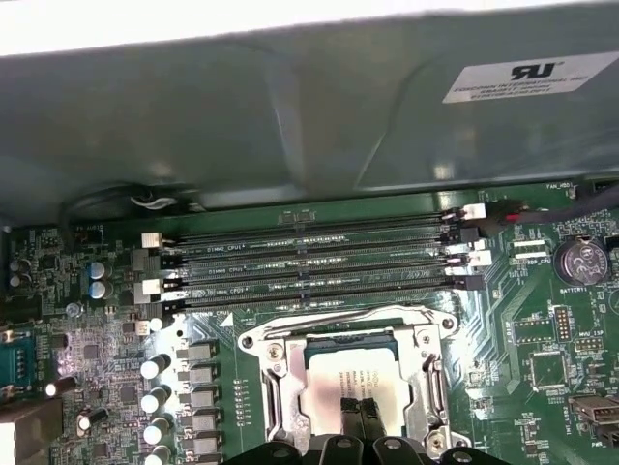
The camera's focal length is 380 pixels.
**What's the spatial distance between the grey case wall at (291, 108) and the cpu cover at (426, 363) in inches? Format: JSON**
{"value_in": 5.3}

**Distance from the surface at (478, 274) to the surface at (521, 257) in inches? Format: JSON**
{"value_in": 1.4}

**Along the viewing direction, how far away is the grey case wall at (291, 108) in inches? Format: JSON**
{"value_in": 3.5}

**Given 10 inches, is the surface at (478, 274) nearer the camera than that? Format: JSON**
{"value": true}

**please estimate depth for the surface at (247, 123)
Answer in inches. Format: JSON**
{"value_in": 3.8}

